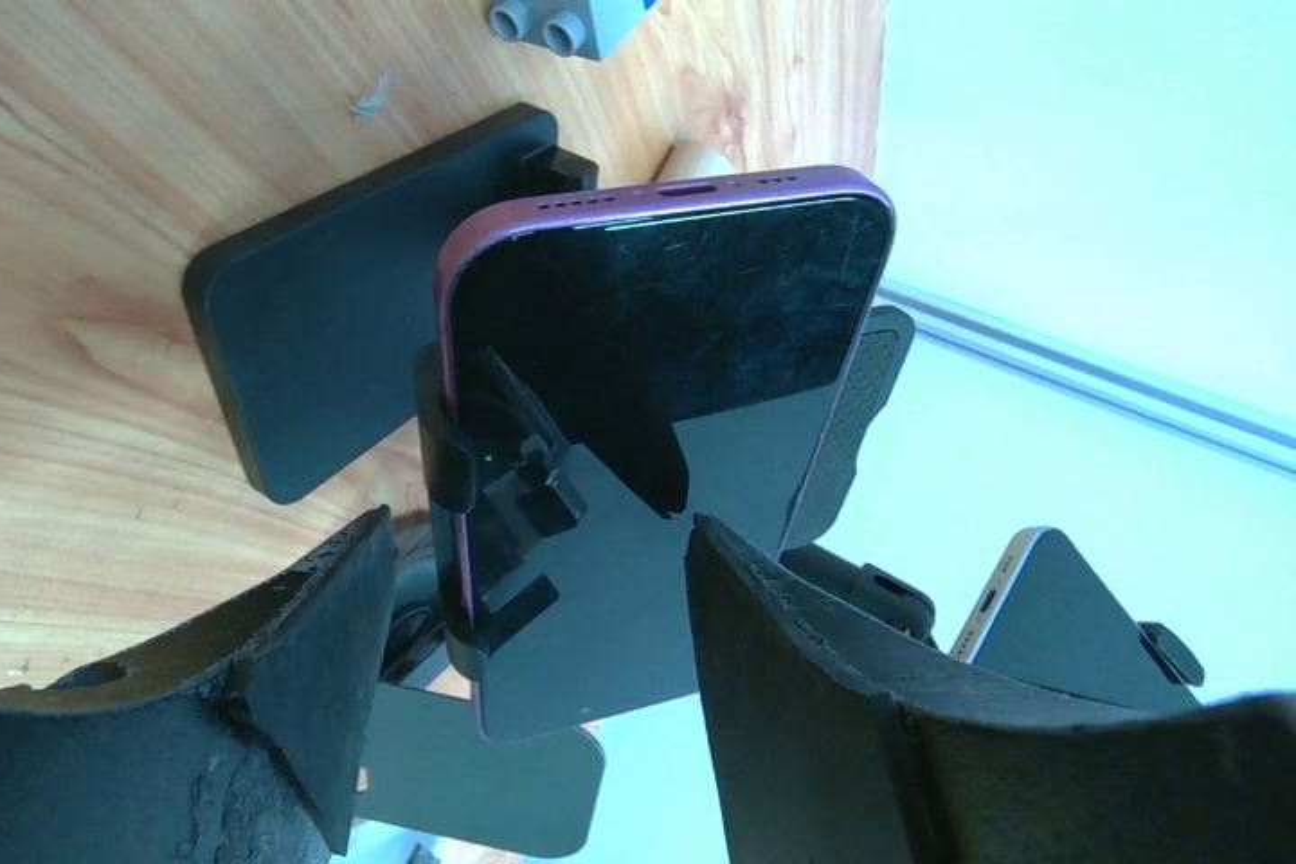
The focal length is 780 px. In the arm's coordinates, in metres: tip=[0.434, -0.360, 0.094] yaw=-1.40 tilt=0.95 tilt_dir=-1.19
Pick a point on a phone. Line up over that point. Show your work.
Phone: at (1055, 634)
Spot straight below the gripper: (288, 389)
Offset right in the image ≈ 0.111 m
Offset up in the image ≈ -0.075 m
Image right, in the arm's axes = (cos(yaw), sin(yaw)) = (cos(-1.40), sin(-1.40)) = (0.170, -0.985)
Image up, in the arm's axes = (-sin(yaw), cos(yaw)) = (0.985, 0.170)
Move = offset right × image right + offset up × image up = 0.111 × (0.170, -0.985) + (-0.075) × (0.985, 0.170) = (-0.055, -0.122) m
Goal = tip + move = (0.434, -0.360) + (-0.055, -0.122) = (0.379, -0.482) m
Distance to move = √((-0.055)² + (-0.122)²) = 0.134 m
Lined up before moving (within 0.02 m)? 0.134 ≥ 0.02, so no
